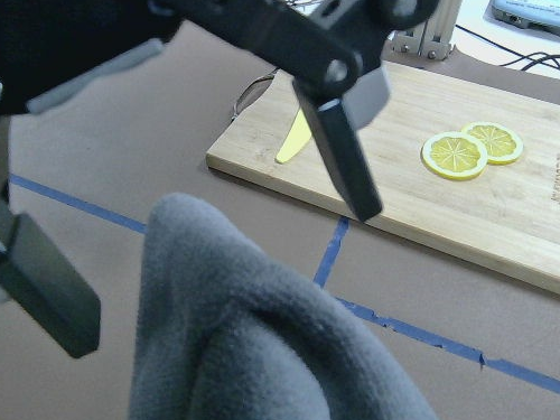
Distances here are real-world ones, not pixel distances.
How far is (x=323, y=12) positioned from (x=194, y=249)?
0.258 feet

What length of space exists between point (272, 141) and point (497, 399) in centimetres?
28.3

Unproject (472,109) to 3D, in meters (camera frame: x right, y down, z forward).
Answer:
(0.199, -0.105, 0.543)

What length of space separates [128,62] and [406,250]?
0.35 m

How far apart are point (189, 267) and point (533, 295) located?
0.34 meters

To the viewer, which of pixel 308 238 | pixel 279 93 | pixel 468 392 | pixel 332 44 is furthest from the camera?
pixel 279 93

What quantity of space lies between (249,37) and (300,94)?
1.17 inches

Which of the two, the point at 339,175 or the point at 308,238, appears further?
the point at 308,238

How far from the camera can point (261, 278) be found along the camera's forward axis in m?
0.14

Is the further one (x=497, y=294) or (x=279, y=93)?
(x=279, y=93)

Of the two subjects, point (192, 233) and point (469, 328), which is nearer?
point (192, 233)

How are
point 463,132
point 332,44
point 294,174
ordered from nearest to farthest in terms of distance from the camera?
point 332,44
point 294,174
point 463,132

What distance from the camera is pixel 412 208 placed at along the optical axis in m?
0.44

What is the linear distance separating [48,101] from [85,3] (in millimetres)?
24

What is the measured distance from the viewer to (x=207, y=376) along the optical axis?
0.14m

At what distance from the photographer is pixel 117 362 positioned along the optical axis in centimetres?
35.5

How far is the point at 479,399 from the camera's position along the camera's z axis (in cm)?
34.9

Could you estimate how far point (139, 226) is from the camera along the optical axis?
0.44 meters

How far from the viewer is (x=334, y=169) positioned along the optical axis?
0.502 ft

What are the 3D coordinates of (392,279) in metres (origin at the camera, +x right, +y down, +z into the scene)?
(0.088, 0.054, 0.412)

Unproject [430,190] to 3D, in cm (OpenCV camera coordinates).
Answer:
(13.1, -1.7, 45.8)

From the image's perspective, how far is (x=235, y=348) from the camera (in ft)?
0.45

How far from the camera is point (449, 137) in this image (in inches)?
19.69
